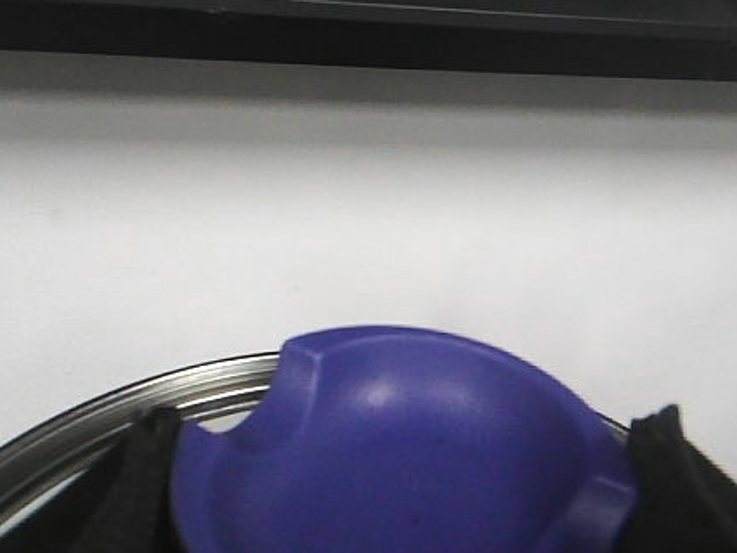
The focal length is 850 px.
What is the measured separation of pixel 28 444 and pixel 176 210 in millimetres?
214

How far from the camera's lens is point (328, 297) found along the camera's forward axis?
406 mm

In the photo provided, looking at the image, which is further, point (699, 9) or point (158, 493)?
point (699, 9)

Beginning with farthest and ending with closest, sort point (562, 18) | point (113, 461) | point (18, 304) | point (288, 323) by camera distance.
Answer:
1. point (288, 323)
2. point (18, 304)
3. point (562, 18)
4. point (113, 461)

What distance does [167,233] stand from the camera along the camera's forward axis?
37.7 cm

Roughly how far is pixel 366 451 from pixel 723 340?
399 mm

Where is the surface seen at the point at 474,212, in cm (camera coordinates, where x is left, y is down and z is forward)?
(-5.1, -3.1, 41.0)

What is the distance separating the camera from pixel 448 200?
1.330ft

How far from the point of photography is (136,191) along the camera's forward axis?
368mm

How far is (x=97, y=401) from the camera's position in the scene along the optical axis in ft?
0.59

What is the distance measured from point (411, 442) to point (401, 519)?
0.01m

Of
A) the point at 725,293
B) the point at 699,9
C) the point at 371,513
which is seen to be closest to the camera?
the point at 371,513

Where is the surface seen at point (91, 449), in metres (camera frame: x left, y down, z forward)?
(0.054, 0.034, 0.172)

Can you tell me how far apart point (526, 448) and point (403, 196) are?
28.4 cm

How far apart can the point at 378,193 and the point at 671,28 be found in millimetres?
145

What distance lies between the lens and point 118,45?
0.29 meters

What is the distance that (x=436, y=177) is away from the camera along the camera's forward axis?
0.40 m

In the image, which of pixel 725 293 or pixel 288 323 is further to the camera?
pixel 725 293

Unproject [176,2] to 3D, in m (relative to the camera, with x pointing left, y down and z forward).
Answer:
(0.063, -0.090, 0.281)

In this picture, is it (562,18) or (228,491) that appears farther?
(562,18)

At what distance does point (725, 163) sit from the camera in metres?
0.43

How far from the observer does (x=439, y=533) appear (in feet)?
0.38

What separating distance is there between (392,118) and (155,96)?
104 millimetres
